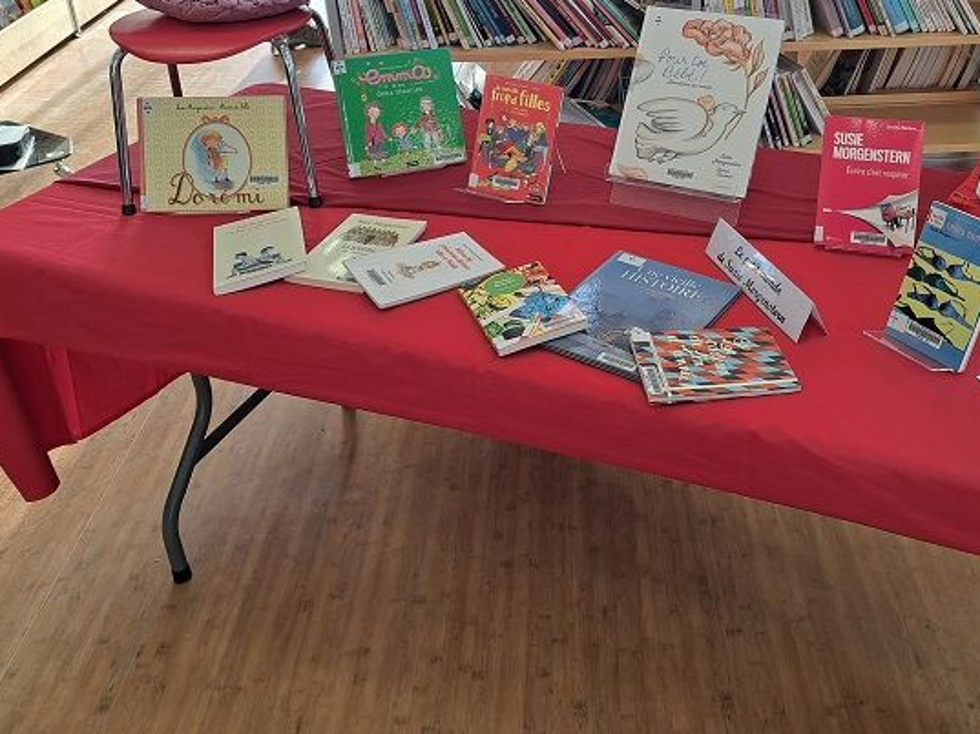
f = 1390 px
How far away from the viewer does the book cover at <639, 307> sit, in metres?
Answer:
1.85
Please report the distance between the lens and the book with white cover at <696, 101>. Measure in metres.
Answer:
2.06
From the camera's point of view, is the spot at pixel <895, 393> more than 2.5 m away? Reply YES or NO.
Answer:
NO
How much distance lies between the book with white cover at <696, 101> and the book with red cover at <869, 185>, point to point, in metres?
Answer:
0.28
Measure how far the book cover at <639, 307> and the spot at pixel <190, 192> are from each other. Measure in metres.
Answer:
0.73
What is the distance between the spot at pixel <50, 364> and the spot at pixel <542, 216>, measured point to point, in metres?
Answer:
0.79
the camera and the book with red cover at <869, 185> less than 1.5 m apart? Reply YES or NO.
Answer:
NO
